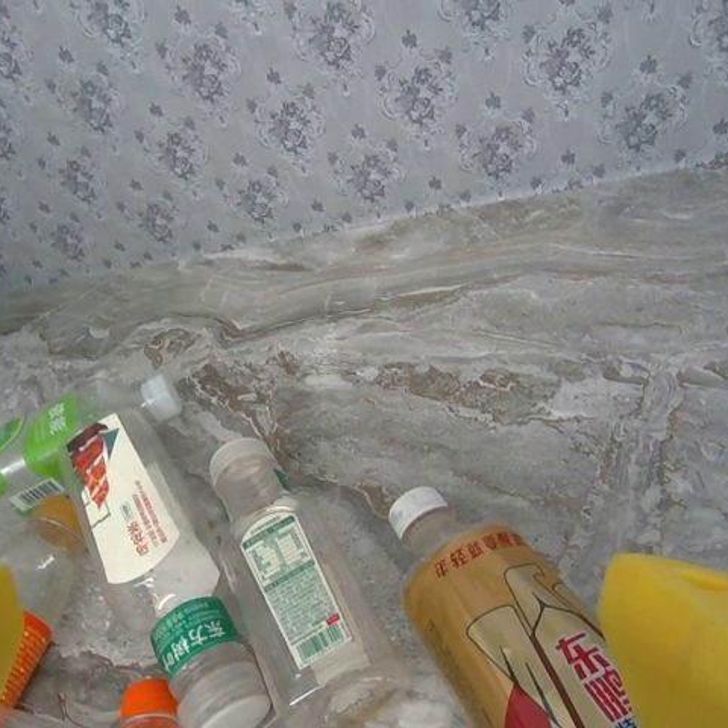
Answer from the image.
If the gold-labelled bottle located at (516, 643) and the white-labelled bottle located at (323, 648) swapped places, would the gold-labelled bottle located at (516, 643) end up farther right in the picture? No.
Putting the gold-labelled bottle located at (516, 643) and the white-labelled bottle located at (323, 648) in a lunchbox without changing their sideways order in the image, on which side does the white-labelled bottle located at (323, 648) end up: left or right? Left.
